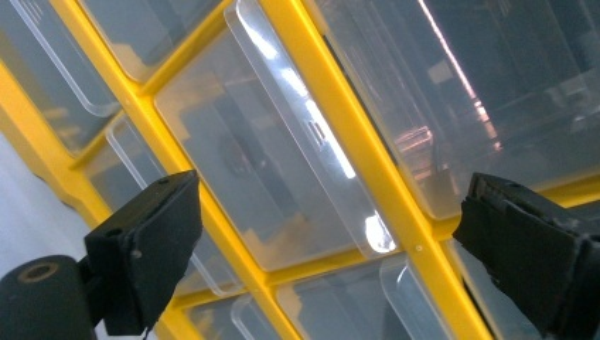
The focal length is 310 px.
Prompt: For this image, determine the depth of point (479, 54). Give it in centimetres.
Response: 10.2 centimetres.

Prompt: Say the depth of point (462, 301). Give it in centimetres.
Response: I'd estimate 12.7 centimetres.

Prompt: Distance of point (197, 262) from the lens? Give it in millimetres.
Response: About 176 millimetres.

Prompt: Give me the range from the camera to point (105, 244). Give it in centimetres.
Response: 6.1 centimetres from the camera.

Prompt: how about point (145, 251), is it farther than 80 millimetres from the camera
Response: No

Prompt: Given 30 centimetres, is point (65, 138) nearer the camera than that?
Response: Yes

